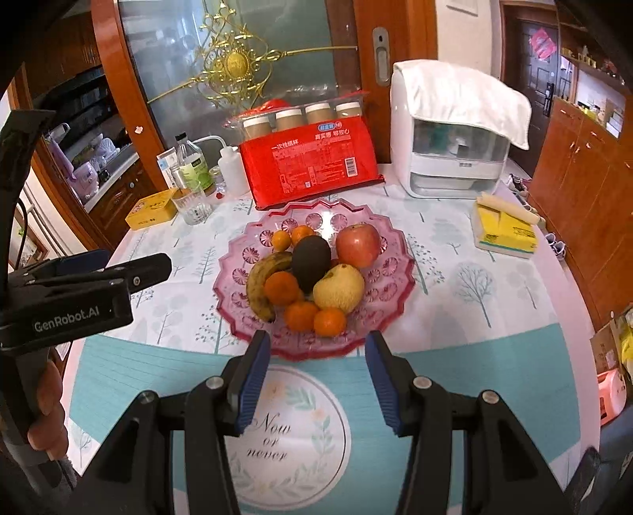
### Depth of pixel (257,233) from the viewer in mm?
395 millimetres

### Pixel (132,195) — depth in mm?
1251 millimetres

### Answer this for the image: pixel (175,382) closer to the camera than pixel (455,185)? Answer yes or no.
yes

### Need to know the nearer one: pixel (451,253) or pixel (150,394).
pixel (150,394)

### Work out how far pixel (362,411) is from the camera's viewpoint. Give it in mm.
260 millimetres

